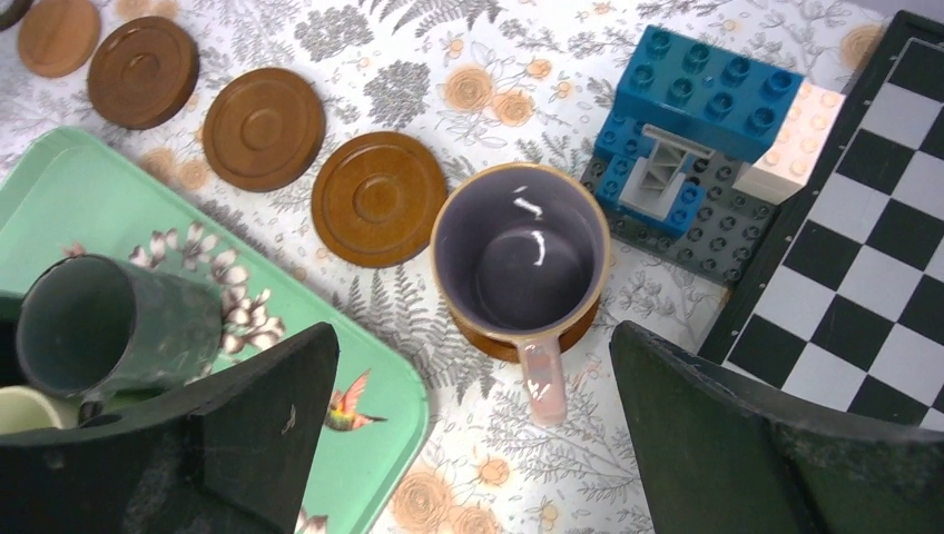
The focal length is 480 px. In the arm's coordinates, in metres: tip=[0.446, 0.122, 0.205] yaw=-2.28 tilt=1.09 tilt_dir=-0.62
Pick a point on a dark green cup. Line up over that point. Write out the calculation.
Dark green cup: at (151, 317)
Spot straight below the gripper: (503, 345)
Offset right in the image ≈ -0.232 m
Offset up in the image ≈ 0.022 m
Image right, in the arm's axes = (cos(yaw), sin(yaw)) = (cos(-2.28), sin(-2.28)) = (-0.651, -0.759)
Image up, in the arm's axes = (-sin(yaw), cos(yaw)) = (0.759, -0.651)
Move = offset right × image right + offset up × image up = -0.232 × (-0.651, -0.759) + 0.022 × (0.759, -0.651) = (0.168, 0.162) m
New position = tip + move = (0.446, 0.122) + (0.168, 0.162) = (0.614, 0.284) m
Length of the move = √(0.168² + 0.162²) = 0.233 m
Lined up already (within 0.02 m)? 0.233 ≥ 0.02, so no
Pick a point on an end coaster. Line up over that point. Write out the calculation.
End coaster: at (264, 127)
Spot straight below the gripper: (503, 345)
Offset right in the image ≈ -0.216 m
Offset up in the image ≈ 0.192 m
Image right, in the arm's axes = (cos(yaw), sin(yaw)) = (cos(-2.28), sin(-2.28)) = (-0.651, -0.759)
Image up, in the arm's axes = (-sin(yaw), cos(yaw)) = (0.759, -0.651)
Move = offset right × image right + offset up × image up = -0.216 × (-0.651, -0.759) + 0.192 × (0.759, -0.651) = (0.286, 0.039) m
New position = tip + move = (0.446, 0.122) + (0.286, 0.039) = (0.732, 0.161) m
Length of the move = √(0.286² + 0.039²) = 0.289 m
Lined up already (within 0.02 m)? 0.289 ≥ 0.02, so no
